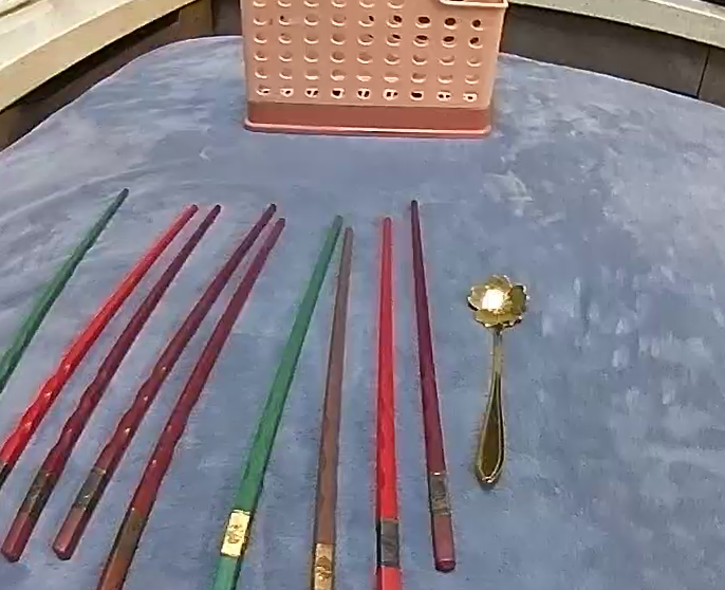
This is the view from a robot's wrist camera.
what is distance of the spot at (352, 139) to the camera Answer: 48.1 centimetres
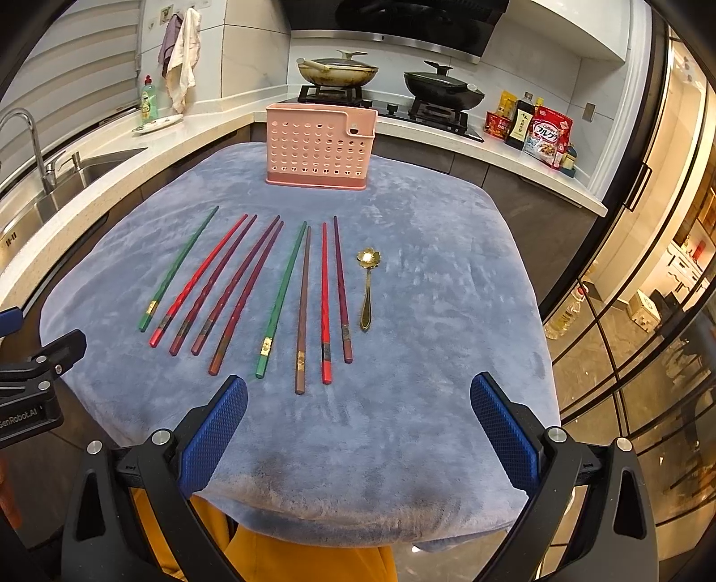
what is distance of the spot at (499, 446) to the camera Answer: 8.0 centimetres
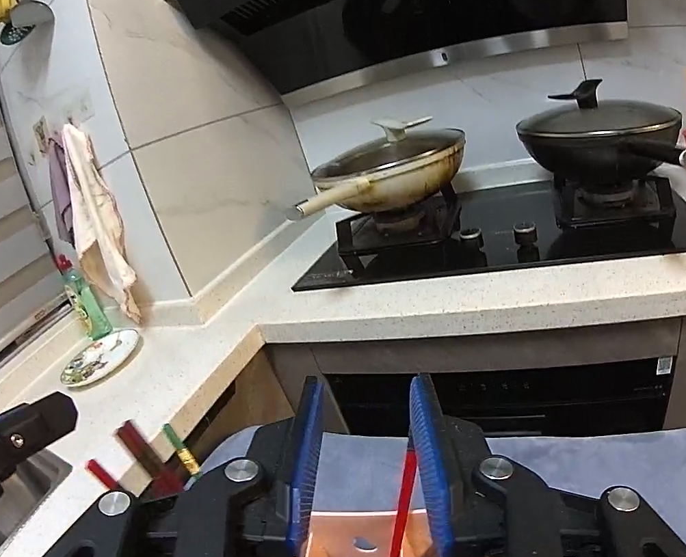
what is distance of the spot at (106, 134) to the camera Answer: 67.3 centimetres
